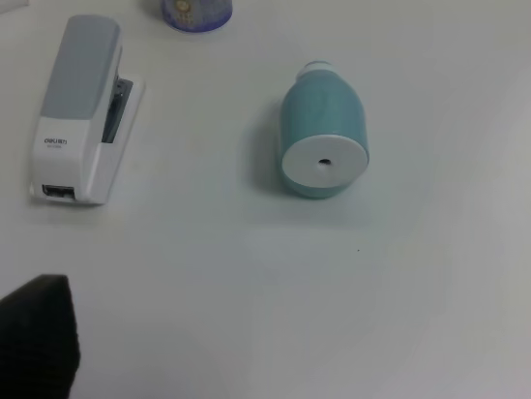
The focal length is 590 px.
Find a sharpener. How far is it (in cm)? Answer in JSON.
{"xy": [324, 132], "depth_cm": 37.8}
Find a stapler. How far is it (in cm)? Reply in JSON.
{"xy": [81, 109], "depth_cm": 41.0}
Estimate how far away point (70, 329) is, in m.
0.114
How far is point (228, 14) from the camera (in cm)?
56.6
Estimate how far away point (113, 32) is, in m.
0.439
